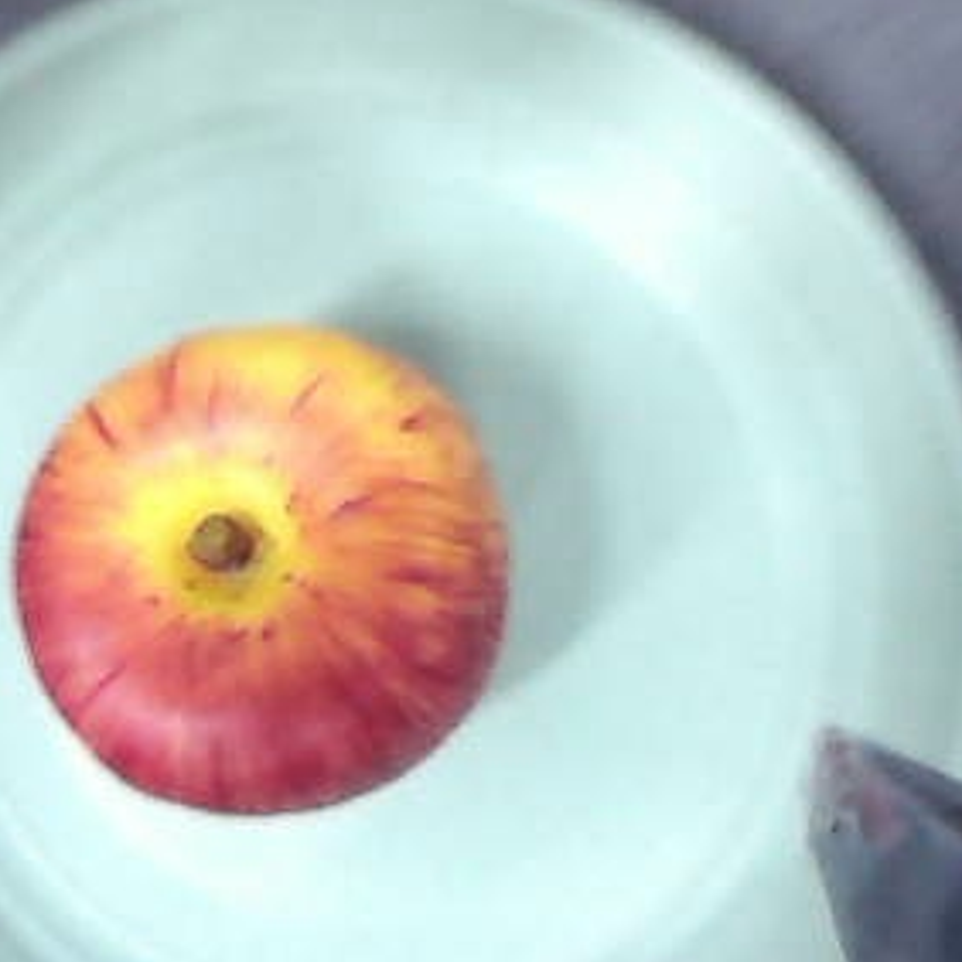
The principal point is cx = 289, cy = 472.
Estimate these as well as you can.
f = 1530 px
In the camera's frame, with x forward, y left, z up, what is the (x, y, z) position of the apple in centimetres?
=> (19.4, 0.4, -1.2)
